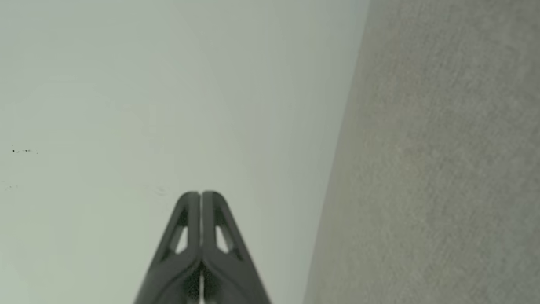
Which of the two, the spot at (239, 9) or the spot at (536, 96), is further from the camera?
Answer: the spot at (239, 9)
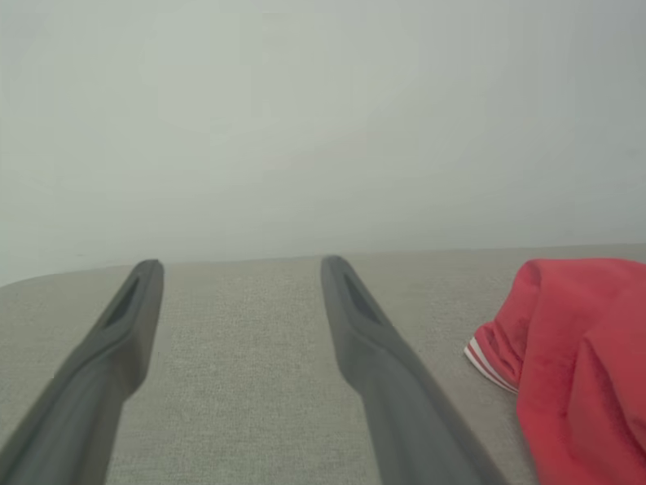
Which of the two, the spot at (464, 212) or the spot at (146, 327), is further from the camera?
Answer: the spot at (464, 212)
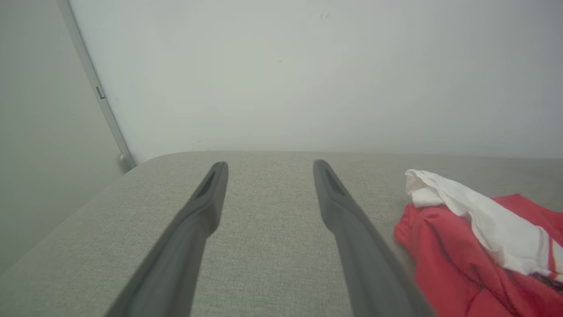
Which of the two, the spot at (513, 176) or the spot at (108, 151), is further from the camera?
Answer: the spot at (108, 151)
